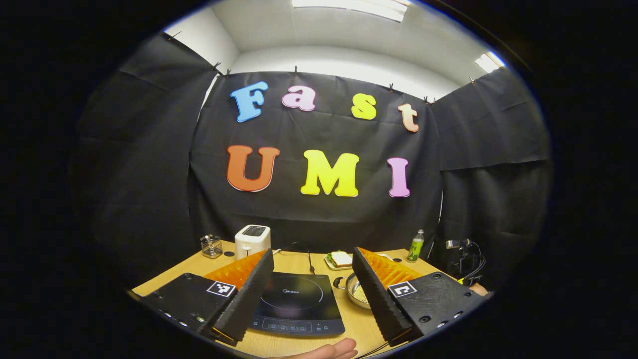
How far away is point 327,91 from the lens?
98.5 cm

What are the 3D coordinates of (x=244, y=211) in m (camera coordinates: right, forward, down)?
(-0.413, 0.824, 0.185)

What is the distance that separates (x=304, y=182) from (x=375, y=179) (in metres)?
0.437

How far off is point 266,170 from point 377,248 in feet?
2.835

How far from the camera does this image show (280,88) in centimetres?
92.6

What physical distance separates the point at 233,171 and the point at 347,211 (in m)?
0.717

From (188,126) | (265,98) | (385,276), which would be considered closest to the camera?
(385,276)

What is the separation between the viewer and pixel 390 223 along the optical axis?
90.1 centimetres

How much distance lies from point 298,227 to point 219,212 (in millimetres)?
481

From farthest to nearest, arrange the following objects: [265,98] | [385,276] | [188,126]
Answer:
[265,98]
[188,126]
[385,276]

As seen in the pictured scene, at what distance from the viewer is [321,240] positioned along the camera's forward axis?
87.7 centimetres

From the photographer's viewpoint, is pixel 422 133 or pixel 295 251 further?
pixel 422 133

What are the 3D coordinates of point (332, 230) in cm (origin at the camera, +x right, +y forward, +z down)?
(8.7, 88.9, 31.6)

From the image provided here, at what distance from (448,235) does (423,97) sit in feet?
4.606

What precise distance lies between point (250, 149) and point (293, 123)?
31.9 cm

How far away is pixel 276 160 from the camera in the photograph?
887mm

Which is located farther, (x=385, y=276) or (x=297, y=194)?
(x=297, y=194)

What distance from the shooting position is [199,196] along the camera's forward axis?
774 millimetres

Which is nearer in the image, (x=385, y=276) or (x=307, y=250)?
(x=385, y=276)

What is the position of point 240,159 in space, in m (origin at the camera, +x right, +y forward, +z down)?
(-0.451, 0.846, -0.153)

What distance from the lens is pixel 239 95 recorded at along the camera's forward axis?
0.869 metres

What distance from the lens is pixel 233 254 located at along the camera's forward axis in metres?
0.603

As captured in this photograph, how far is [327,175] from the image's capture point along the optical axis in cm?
92.1
